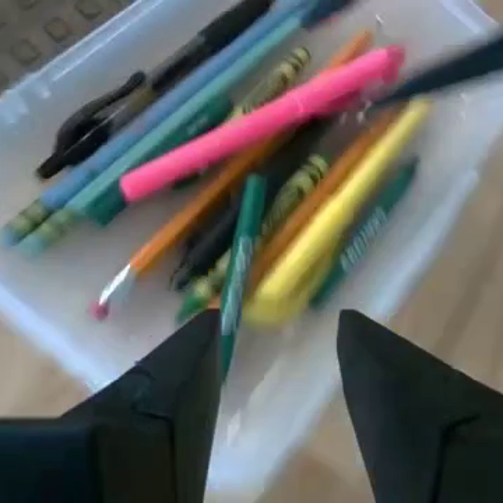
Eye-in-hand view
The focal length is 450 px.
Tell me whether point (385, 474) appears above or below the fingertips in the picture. Below
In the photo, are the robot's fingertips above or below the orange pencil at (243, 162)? Below
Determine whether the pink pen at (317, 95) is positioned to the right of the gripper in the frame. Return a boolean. True
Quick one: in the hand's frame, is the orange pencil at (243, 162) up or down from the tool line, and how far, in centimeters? Up 2.8 centimeters
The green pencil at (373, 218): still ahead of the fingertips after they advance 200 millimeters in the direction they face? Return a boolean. False
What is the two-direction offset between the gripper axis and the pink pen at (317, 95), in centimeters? Right 1.9 centimeters, up 5.4 centimeters
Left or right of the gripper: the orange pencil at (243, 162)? Left
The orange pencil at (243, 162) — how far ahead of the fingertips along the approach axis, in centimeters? Roughly 8.5 centimeters
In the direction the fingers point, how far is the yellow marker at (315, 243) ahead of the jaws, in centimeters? Roughly 6.5 centimeters
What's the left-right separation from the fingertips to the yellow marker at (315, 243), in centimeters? Right 1.6 centimeters
